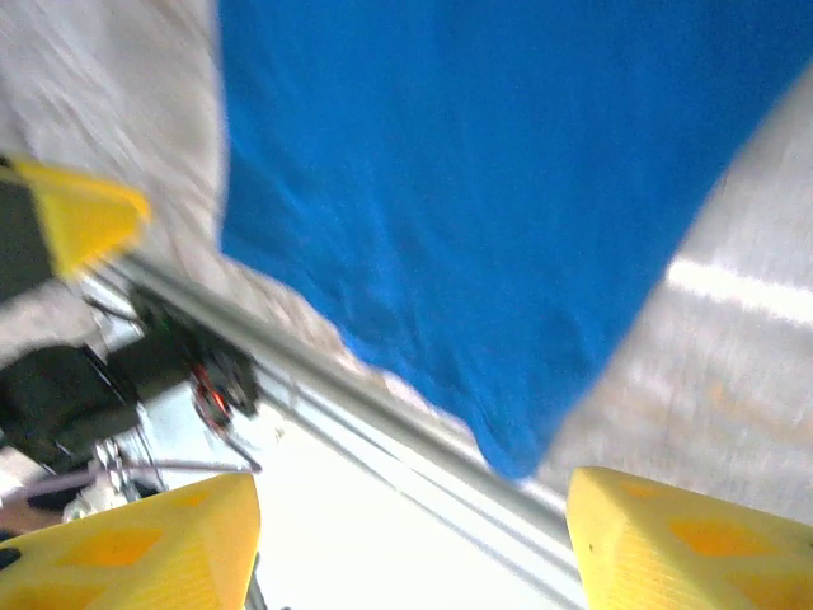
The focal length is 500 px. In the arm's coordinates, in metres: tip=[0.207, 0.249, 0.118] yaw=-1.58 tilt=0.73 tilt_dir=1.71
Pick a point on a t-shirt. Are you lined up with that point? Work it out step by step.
T-shirt: pixel (508, 191)
Spot straight below the gripper: (621, 288)
Offset right in the image ≈ -0.042 m
Offset up in the image ≈ 0.024 m
Image right, in the arm's axes = (cos(yaw), sin(yaw)) = (cos(-1.58), sin(-1.58)) = (-0.009, -1.000)
Image up, in the arm's axes = (-sin(yaw), cos(yaw)) = (1.000, -0.009)
Move = offset right · image right + offset up · image up = -0.042 · (-0.009, -1.000) + 0.024 · (1.000, -0.009) = (0.024, 0.042) m
Target = tip + move = (0.207, 0.249) + (0.024, 0.042) = (0.231, 0.291) m
Distance to move = √(0.024² + 0.042²) = 0.048 m
Lined up (within 0.02 m)? 0.048 ≥ 0.02, so no
